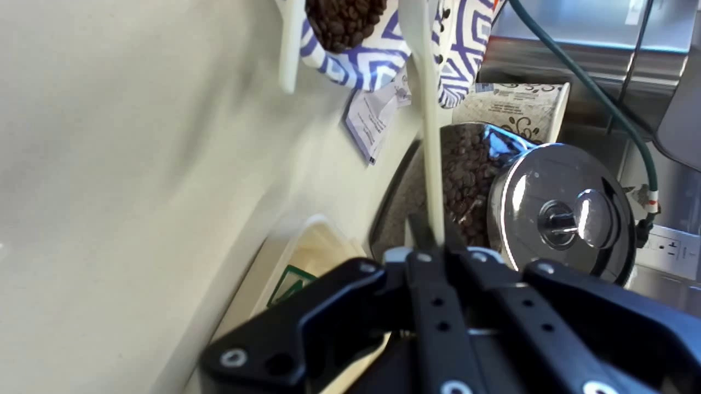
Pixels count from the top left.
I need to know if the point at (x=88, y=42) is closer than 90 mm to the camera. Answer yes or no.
no
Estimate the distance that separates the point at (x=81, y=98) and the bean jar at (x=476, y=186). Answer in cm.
around 26.4 cm
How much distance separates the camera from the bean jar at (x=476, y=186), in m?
around 0.318 m
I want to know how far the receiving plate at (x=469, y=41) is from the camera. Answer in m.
around 0.400 m
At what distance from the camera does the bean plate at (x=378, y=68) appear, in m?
around 0.235 m
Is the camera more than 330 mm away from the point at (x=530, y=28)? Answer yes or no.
yes
